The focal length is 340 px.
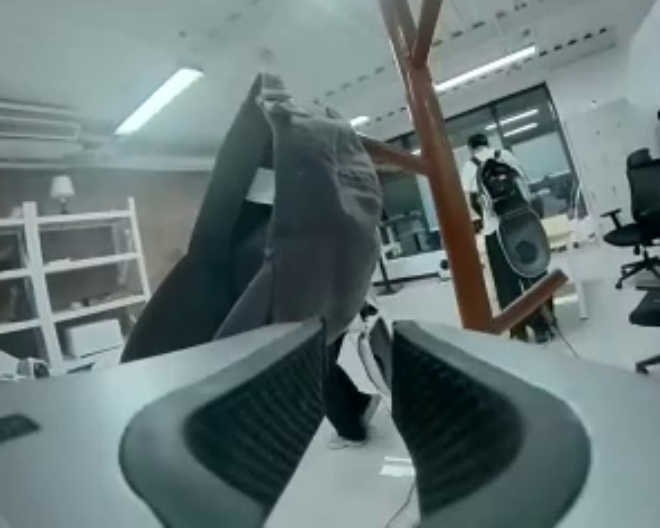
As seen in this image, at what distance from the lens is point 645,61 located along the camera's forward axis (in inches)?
113.96

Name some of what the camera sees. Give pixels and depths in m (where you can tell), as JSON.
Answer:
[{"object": "cap", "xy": [280, 215]}, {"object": "coat stand", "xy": [417, 117], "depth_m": 0.303}]

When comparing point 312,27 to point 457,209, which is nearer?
point 457,209

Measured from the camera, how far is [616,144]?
131.31 inches

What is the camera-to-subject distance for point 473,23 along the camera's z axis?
2585 mm

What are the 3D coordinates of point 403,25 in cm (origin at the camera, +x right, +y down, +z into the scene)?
(7.5, -24.1, 28.2)

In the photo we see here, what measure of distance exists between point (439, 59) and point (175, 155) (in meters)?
3.52

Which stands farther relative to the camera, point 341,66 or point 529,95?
point 529,95

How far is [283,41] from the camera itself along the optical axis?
95.34 inches

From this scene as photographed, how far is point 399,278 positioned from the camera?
5887 mm

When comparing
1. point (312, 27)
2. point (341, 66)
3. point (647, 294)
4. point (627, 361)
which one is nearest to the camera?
point (647, 294)

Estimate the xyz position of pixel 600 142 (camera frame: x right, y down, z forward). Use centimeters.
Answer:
(357.3, -138.3, 344.1)

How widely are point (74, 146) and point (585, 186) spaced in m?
6.08

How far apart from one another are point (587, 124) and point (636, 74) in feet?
3.59

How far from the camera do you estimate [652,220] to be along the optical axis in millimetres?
2267

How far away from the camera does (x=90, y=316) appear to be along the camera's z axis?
316.3cm

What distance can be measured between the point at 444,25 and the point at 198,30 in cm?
228.2

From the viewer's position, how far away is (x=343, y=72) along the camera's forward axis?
328.4 cm
